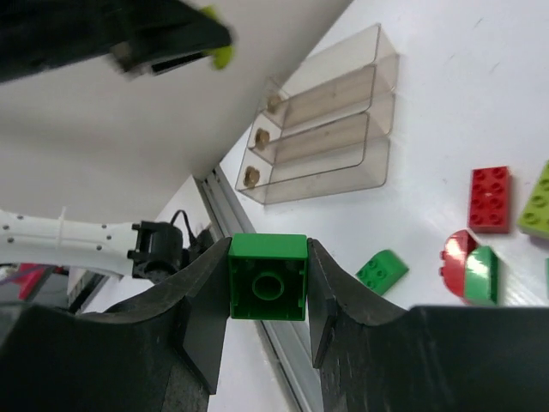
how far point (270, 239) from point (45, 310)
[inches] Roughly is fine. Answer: around 4 in
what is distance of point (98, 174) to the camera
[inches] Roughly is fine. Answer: around 28 in
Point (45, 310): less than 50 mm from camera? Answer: yes
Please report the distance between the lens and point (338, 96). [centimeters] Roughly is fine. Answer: around 57 cm
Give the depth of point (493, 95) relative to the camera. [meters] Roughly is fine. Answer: around 0.38 m
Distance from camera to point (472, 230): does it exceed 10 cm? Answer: yes
